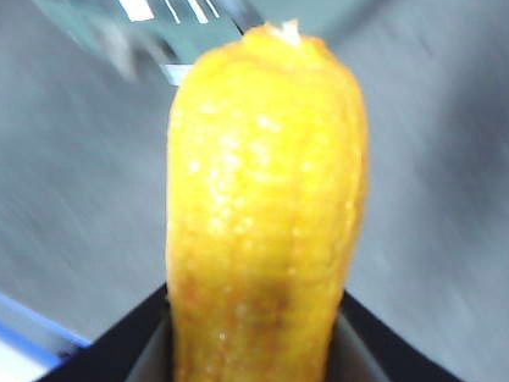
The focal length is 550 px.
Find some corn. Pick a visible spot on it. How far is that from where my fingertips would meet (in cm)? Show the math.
Where the fingertips would meet: at (260, 321), depth ≈ 12.3 cm
Corn: at (266, 129), depth ≈ 9.3 cm
Ahead = object depth − fingertip depth = 9.3 − 12.3 = -3.0 cm
Right of the fingertips ≈ 0.1 cm
Down from the fingertips ≈ -4.0 cm
Straight-line distance = √(ahead² + right² + down²) = √((-3.0)² + 0.1² + (-4.0)²) = 5.0 cm
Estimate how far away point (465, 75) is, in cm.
33.0
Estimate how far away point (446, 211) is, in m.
0.325
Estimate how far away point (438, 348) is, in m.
0.319
